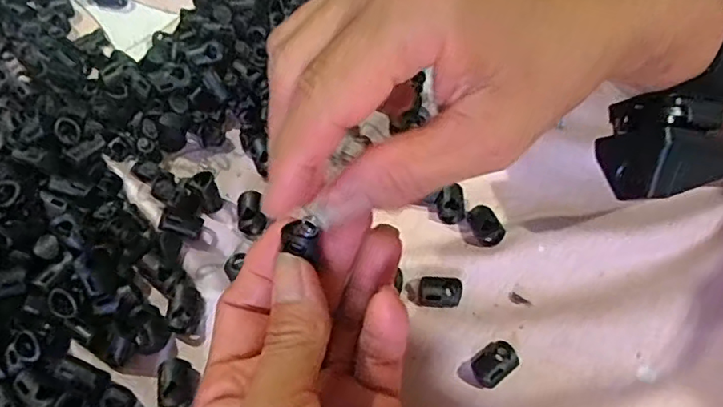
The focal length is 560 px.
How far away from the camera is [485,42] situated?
6.53 inches

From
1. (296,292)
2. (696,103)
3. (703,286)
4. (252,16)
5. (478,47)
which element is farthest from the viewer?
(252,16)

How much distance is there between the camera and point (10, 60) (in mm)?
311

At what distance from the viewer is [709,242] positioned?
0.932ft

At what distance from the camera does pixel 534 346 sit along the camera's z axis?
257mm

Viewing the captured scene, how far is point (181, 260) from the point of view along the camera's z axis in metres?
0.27

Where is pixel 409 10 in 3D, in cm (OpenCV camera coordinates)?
(1.3, -5.4, 15.6)

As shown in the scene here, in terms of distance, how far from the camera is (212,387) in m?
0.20

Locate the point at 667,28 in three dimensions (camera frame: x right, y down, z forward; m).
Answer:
(0.108, -0.062, 0.200)

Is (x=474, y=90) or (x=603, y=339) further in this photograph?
(x=603, y=339)

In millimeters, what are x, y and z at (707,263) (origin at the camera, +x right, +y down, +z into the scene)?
(170, 30, 277)

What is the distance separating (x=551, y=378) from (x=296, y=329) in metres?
0.13

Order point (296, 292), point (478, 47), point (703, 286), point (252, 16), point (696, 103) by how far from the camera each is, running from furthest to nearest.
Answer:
1. point (252, 16)
2. point (703, 286)
3. point (696, 103)
4. point (296, 292)
5. point (478, 47)

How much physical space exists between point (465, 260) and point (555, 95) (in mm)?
114

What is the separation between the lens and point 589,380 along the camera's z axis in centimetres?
25.2

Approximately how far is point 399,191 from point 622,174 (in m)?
0.12

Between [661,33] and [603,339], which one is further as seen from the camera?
[603,339]

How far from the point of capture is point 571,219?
0.954ft

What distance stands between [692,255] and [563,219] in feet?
0.21

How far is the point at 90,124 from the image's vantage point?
0.29m

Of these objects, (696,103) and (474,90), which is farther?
(696,103)

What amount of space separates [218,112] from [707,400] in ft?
0.89

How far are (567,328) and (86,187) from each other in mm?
237
